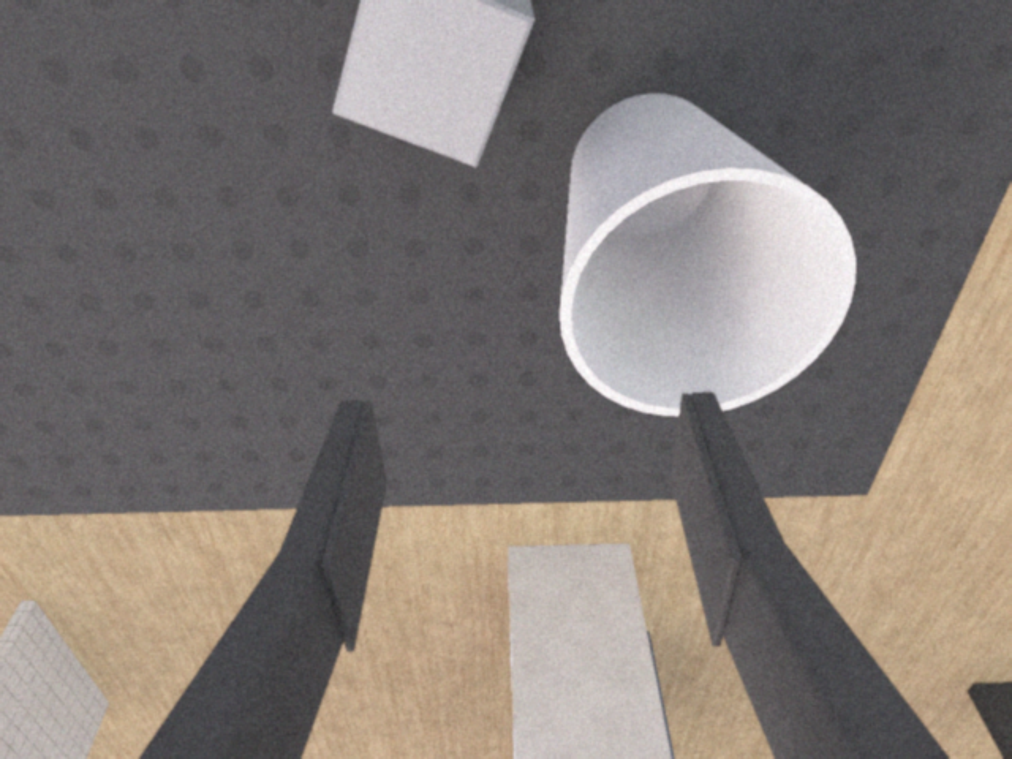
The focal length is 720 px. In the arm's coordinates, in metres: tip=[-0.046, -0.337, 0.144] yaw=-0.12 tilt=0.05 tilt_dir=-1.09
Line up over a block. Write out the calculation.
Block: pixel (434, 70)
Going straight down, the gripper lands at: (502, 84)
Gap right in the image ≈ -0.020 m
Gap up in the image ≈ 0.019 m
Image right, in the arm's axes = (cos(yaw), sin(yaw)) = (cos(-0.12), sin(-0.12)) = (0.993, -0.120)
Image up, in the arm's axes = (-sin(yaw), cos(yaw)) = (0.120, 0.993)
Move = gap right * image right + gap up * image up = -0.020 * (0.993, -0.120) + 0.019 * (0.120, 0.993) = (-0.018, 0.021) m
New position = tip + move = (-0.046, -0.337) + (-0.018, 0.021) = (-0.064, -0.316) m
Length of the move = sqrt((-0.018)^2 + 0.021^2) = 0.028 m
Already lined up (within 0.02 m)? 0.028 >= 0.02, so no
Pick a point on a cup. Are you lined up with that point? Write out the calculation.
Cup: pixel (694, 261)
Going straight down, the gripper lands at: (502, 84)
Gap right in the image ≈ 0.072 m
Gap up in the image ≈ -0.061 m
Image right, in the arm's axes = (cos(yaw), sin(yaw)) = (cos(-0.12), sin(-0.12)) = (0.993, -0.120)
Image up, in the arm's axes = (-sin(yaw), cos(yaw)) = (0.120, 0.993)
Move = gap right * image right + gap up * image up = 0.072 * (0.993, -0.120) + (-0.061) * (0.120, 0.993) = (0.064, -0.069) m
New position = tip + move = (-0.046, -0.337) + (0.064, -0.069) = (0.018, -0.406) m
Length of the move = sqrt(0.064^2 + (-0.069)^2) = 0.094 m
Lined up (within 0.02 m)? 0.094 >= 0.02, so no
